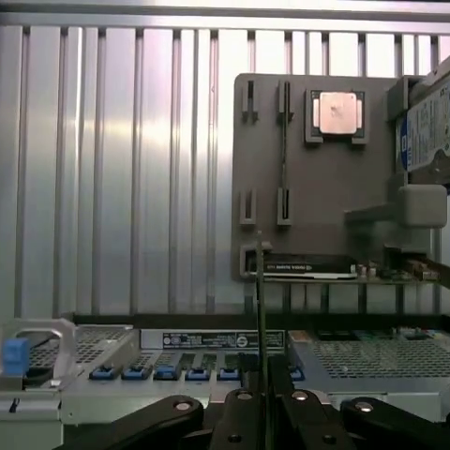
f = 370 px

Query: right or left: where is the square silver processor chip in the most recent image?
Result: Right
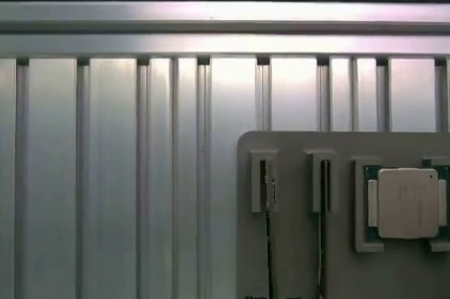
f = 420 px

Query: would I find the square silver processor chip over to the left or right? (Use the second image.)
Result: Right
